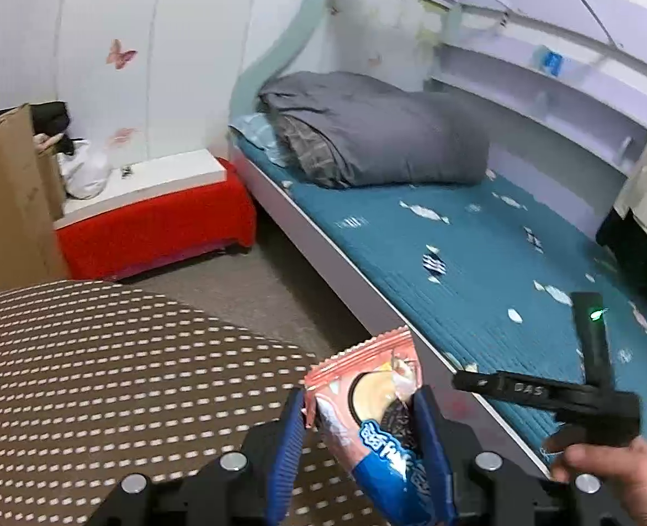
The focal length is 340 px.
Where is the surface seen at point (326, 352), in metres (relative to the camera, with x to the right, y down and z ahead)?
(0.008, 0.302, 1.119)

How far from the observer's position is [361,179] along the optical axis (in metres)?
1.105

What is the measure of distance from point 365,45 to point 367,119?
29.70 inches

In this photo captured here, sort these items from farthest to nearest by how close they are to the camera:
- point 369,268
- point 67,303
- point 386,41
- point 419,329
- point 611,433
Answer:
point 386,41, point 369,268, point 419,329, point 67,303, point 611,433

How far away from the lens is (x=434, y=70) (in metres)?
1.748

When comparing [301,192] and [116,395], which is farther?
[301,192]

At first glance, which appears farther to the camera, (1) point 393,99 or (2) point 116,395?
(1) point 393,99

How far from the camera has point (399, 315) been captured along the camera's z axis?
72.4cm

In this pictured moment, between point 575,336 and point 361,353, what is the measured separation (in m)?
0.868

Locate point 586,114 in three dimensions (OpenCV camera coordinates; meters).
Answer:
(1.136, -0.732, 1.078)

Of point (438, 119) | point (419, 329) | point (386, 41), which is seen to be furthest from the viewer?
point (386, 41)

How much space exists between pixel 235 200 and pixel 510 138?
1.379m

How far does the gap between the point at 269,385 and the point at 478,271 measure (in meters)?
0.794

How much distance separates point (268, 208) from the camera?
125.6cm

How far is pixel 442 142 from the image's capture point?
1.199m

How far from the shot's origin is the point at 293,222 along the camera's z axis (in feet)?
3.568

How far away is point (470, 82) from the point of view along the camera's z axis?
61.97 inches

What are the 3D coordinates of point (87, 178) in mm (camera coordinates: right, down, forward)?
(-868, -340, 1002)

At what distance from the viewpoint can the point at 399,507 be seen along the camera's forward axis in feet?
0.273

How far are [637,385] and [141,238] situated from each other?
1670 mm

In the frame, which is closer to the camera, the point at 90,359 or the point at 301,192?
the point at 90,359

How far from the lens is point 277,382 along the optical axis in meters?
0.222

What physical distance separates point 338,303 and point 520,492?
4.150 feet
